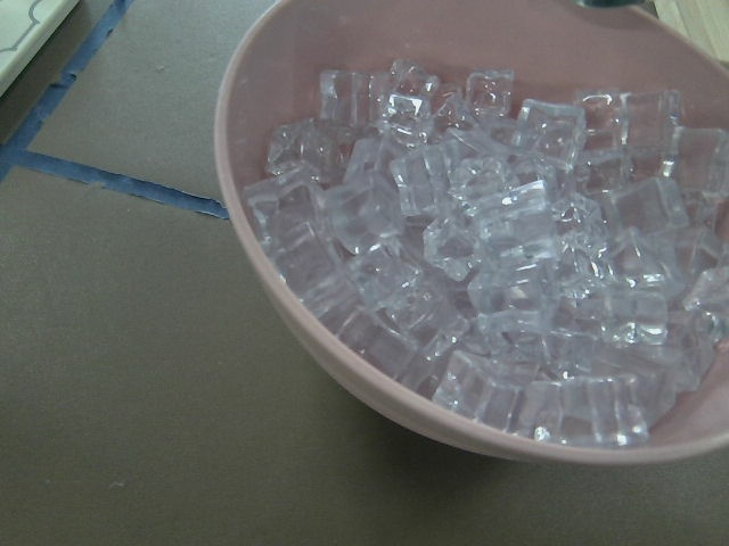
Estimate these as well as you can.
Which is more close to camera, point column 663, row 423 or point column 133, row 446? point column 663, row 423
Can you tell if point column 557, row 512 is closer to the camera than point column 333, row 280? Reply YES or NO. NO.
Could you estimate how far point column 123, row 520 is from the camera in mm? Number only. 185
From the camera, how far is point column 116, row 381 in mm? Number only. 208
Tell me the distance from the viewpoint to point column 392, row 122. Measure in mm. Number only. 220
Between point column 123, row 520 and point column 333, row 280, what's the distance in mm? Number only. 114
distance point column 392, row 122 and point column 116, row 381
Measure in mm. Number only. 152
